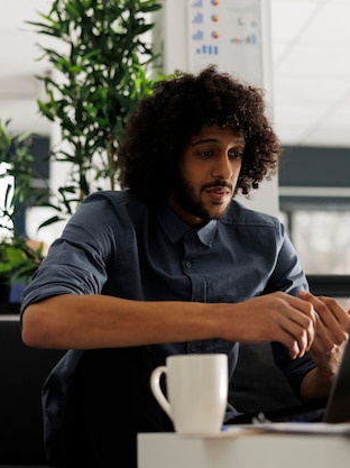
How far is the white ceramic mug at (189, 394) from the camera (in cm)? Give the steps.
Edge pixels: (189, 354), (189, 434)
Physical size ≈ 8.3 cm
Apparent size = 434 − 354 = 80 px
Focal length ≈ 930 px
Depth = focal length × physical size / apparent size = 930 × 8.3 / 80 = 96.5 cm
